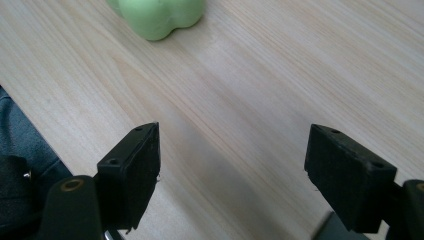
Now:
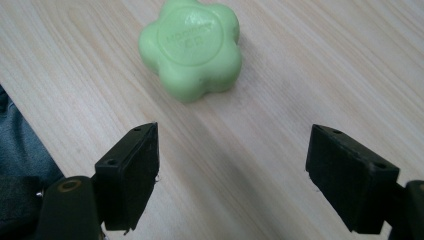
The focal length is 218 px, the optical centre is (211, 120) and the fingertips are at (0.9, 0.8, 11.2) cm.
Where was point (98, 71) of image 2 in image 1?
[66, 25]
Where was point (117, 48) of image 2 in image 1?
[84, 2]
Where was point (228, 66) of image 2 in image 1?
out of view
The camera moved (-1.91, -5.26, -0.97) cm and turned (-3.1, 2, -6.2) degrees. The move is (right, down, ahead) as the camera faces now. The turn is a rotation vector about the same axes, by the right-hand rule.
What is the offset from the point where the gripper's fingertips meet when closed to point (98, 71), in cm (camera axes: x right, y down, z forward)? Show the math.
Same point in image 1: (66, 25)
Lens distortion: small
Without the rotation = (66, 25) rotated by (3.1, -2, 6.2) degrees = (63, -8)
Disparity in y = -8 − 71 = -79 px
Pixels from centre = -8 − 120 = -128 px
Depth = (focal length × move down − pixels from centre × move ahead) ÷ disparity = (218 × (-5.26) − (-128) × (-0.97)) ÷ (-79) = (-1146.68 − 124.16) ÷ (-79) = -1270.84 ÷ (-79) = 16.1 cm
Right of the camera = (x − centre x) × depth ÷ focal length = (98 − 211) × 16.1 ÷ 218 = -8.3 cm
Down from the camera = (y − centre y) × depth ÷ focal length = (71 − 120) × 16.1 ÷ 218 = -3.6 cm
From the fingertips = (right, down, depth) − fingertips = (-8.3, -3.6, 16.1) − (0.9, 0.8, 11.2) = (-9.2, -4.4, 4.9) cm
Between the fingers? no
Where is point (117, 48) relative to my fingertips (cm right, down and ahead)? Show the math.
Same point in image 1: (84, 2)
Lens distortion: small
Without the rotation = (84, 2) rotated by (3.1, -2, 6.2) degrees = (84, -31)
Disparity in y = -31 − 48 = -79 px
Pixels from centre = -31 − 120 = -151 px
Depth = (focal length × move down − pixels from centre × move ahead) ÷ disparity = (218 × (-5.26) − (-151) × (-0.97)) ÷ (-79) = (-1146.68 − 146.47) ÷ (-79) = -1293.15 ÷ (-79) = 16.4 cm
Right of the camera = (x − centre x) × depth ÷ focal length = (117 − 211) × 16.4 ÷ 218 = -7.1 cm
Down from the camera = (y − centre y) × depth ÷ focal length = (48 − 120) × 16.4 ÷ 218 = -5.4 cm
From the fingertips = (right, down, depth) − fingertips = (-7.1, -5.4, 16.4) − (0.9, 0.8, 11.2) = (-8.0, -6.2, 5.2) cm
Between the fingers? no
